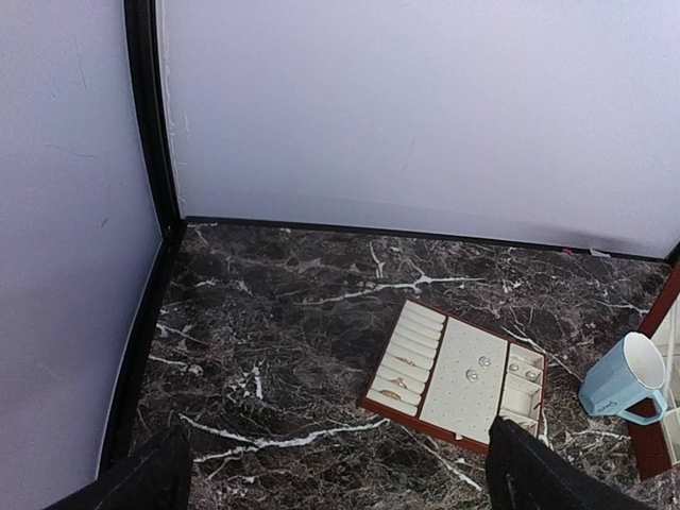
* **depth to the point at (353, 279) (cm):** 49.3
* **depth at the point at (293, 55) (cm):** 39.5
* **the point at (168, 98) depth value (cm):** 41.9
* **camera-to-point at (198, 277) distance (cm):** 46.1
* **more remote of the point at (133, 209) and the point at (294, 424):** point at (133, 209)
